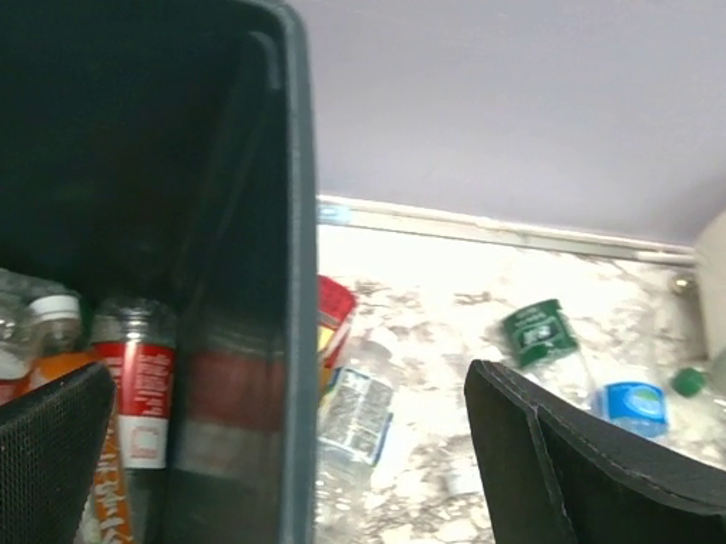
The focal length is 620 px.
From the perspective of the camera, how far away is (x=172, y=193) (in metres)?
0.39

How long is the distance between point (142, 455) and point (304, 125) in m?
0.28

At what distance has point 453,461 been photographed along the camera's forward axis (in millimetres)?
593

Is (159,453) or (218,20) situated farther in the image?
(159,453)

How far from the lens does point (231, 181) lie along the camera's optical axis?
353mm

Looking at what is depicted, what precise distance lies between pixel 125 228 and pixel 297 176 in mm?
218

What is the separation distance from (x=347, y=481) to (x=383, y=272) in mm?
245

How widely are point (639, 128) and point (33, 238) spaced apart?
1.896 ft

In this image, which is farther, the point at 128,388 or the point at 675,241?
the point at 675,241

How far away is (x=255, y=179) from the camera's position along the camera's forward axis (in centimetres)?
30.7

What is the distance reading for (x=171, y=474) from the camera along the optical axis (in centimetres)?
43.3

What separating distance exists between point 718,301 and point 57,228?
677 millimetres

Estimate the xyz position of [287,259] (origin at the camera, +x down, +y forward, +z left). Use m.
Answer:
(-0.004, 0.228, 0.028)

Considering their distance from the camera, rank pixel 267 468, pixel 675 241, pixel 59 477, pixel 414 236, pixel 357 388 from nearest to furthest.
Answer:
pixel 59 477
pixel 267 468
pixel 357 388
pixel 414 236
pixel 675 241

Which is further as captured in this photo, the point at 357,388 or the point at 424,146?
the point at 424,146

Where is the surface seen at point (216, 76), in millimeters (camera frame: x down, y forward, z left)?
(-100, 318, 76)

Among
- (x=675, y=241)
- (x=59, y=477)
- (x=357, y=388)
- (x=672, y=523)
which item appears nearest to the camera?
(x=672, y=523)

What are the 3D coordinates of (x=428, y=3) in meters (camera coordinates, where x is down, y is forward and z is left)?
(-0.211, 0.500, -0.051)

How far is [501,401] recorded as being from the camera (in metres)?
0.12

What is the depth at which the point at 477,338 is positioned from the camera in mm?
676

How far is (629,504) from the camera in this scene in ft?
0.25

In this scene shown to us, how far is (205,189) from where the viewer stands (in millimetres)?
382

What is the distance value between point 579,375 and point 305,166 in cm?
50.2
